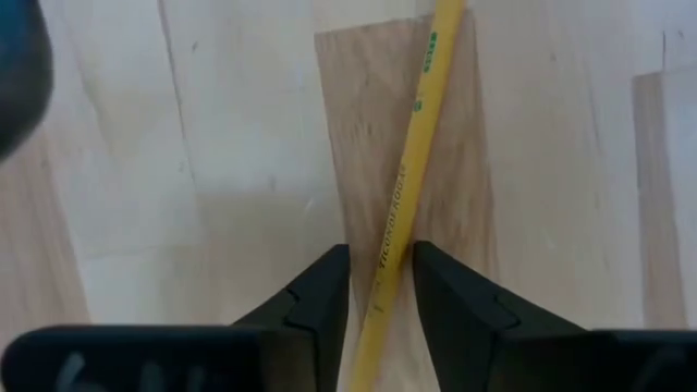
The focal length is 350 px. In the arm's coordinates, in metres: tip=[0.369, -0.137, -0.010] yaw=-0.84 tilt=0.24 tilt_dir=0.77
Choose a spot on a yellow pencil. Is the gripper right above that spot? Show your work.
Yellow pencil: at (402, 212)
Going straight down, the gripper lands at: (383, 261)
Offset right in the image ≈ 0.005 m
Offset up in the image ≈ 0.016 m
Image right, in the arm's axes = (cos(yaw), sin(yaw)) = (cos(-0.84), sin(-0.84)) = (0.667, -0.745)
Image up, in the arm's axes = (-sin(yaw), cos(yaw)) = (0.745, 0.667)
Move = offset right × image right + offset up × image up = 0.005 × (0.667, -0.745) + 0.016 × (0.745, 0.667) = (0.015, 0.007) m
Goal = tip + move = (0.369, -0.137) + (0.015, 0.007) = (0.384, -0.130) m
Length of the move = √(0.015² + 0.007²) = 0.017 m
Lined up (within 0.02 m)? 0.017 < 0.02, so yes
